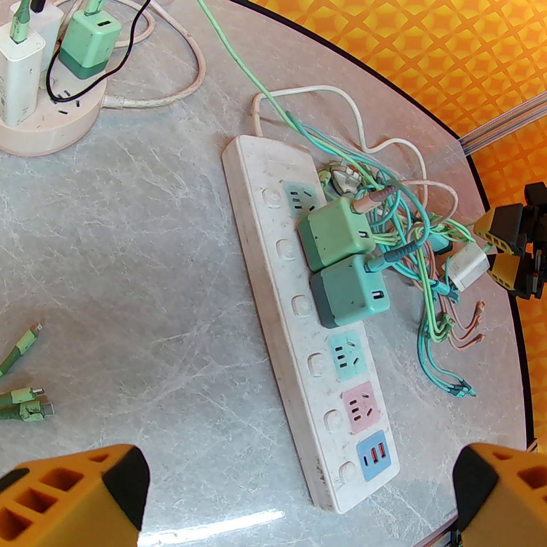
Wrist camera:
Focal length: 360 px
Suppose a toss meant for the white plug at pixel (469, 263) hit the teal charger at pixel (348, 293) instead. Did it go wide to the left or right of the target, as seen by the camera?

left

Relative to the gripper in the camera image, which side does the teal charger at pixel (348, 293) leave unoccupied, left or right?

left

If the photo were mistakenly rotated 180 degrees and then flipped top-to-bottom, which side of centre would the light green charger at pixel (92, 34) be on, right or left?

right

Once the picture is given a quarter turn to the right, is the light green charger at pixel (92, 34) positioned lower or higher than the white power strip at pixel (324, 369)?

higher

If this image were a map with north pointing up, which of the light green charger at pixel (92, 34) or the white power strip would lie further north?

the light green charger

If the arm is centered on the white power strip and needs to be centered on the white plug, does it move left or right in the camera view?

right

